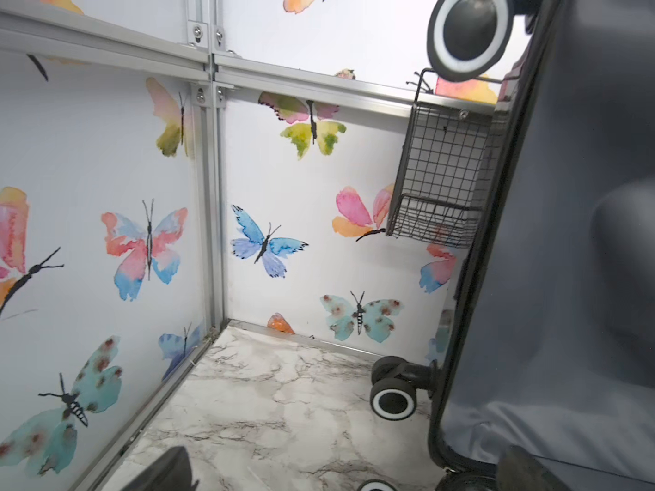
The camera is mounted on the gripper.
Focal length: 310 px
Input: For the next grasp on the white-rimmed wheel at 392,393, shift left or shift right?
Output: My answer: right.
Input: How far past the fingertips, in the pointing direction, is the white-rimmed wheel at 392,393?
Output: The white-rimmed wheel at 392,393: 20.1 centimetres.
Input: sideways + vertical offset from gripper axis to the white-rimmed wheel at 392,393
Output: Go 6.2 centimetres to the right and 18.1 centimetres down.
